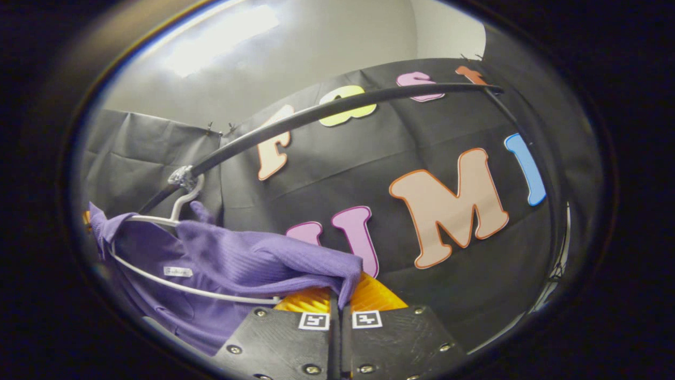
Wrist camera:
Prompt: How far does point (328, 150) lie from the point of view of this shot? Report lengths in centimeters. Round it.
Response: Around 60 centimeters

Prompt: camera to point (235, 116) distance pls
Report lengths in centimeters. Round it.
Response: Around 97 centimeters

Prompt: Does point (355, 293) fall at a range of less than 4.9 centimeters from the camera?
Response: No

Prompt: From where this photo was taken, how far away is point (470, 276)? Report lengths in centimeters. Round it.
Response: Around 34 centimeters

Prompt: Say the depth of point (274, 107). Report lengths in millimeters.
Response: Around 853 millimeters

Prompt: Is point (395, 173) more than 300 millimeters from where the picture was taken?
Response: Yes

